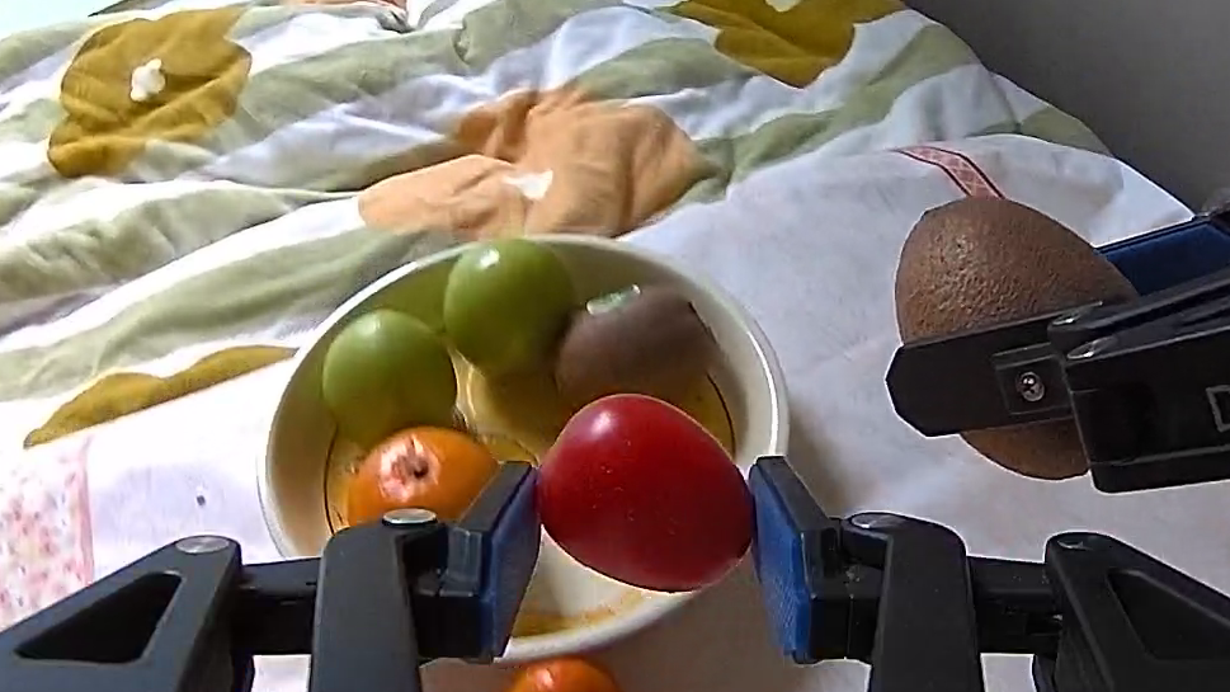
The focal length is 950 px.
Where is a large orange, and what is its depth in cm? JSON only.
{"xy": [432, 467], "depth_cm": 30.7}
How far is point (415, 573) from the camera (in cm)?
10.5
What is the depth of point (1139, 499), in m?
0.33
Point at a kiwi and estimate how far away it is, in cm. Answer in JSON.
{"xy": [981, 262], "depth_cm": 17.8}
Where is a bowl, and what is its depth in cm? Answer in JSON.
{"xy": [312, 445], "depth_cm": 35.9}
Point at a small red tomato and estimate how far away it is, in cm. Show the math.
Pixel: (636, 490)
Endpoints: (561, 430), (731, 567)
Apparent size = √((731 − 561)² + (567 − 430)²) = 218 px
Real size ≈ 3.3 cm
Depth = focal length × real size ÷ apparent size = 950 × 3.3 ÷ 218 = 14.4 cm
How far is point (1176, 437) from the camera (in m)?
0.10
